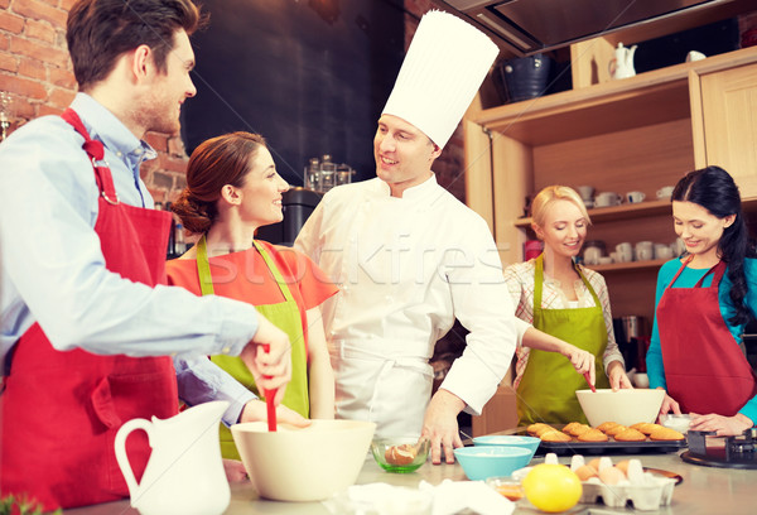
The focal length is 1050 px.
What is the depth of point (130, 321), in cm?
142.3
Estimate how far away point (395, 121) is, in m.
2.62
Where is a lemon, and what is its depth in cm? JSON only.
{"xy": [553, 487], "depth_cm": 146.3}
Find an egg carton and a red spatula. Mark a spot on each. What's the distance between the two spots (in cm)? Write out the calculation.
Egg carton: at (631, 492), depth ≈ 147.6 cm
Red spatula: at (270, 400), depth ≈ 155.8 cm
Gap across the image ≈ 52.8 cm
Depth gap = 155.8 - 147.6 = 8.2 cm
Total distance = √(gap across the image² + depth gap²) = √(52.8² + 8.2²) = 53.4 cm
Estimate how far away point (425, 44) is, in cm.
275.9
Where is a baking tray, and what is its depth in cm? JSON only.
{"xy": [602, 444], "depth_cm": 195.9}
